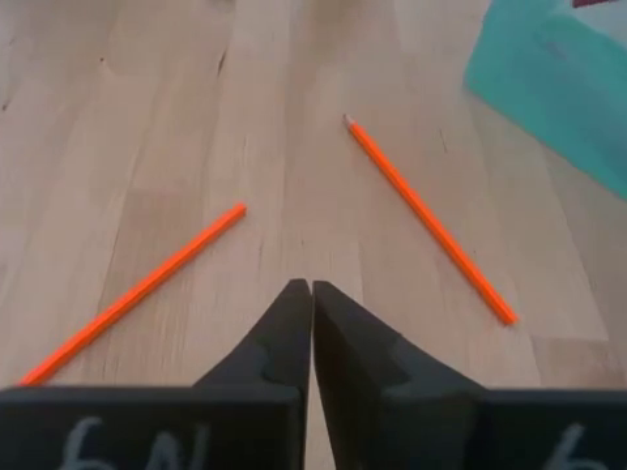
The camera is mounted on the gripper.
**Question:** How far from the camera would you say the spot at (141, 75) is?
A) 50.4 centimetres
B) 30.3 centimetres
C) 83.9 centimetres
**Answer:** B

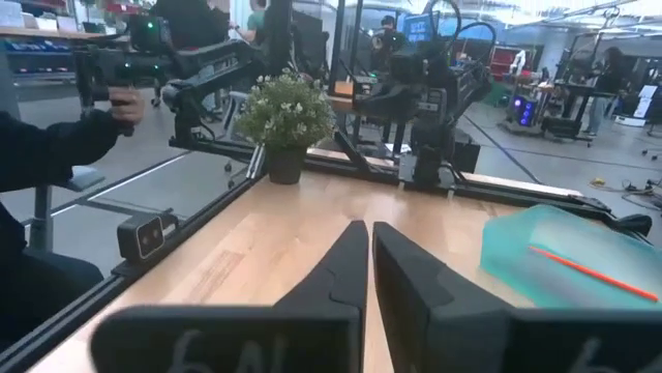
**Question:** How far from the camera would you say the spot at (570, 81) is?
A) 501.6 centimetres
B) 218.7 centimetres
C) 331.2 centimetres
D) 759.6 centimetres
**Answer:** A

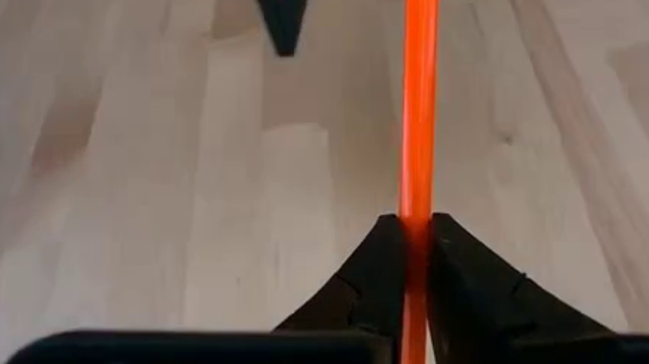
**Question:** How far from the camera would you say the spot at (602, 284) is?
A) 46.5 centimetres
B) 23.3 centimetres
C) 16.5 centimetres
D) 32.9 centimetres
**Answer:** B

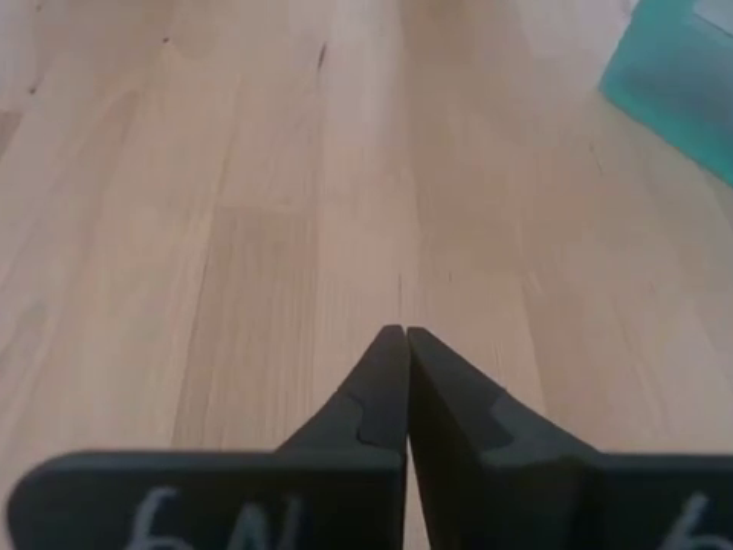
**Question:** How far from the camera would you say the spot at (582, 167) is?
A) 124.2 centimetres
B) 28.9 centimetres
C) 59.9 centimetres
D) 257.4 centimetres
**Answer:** B

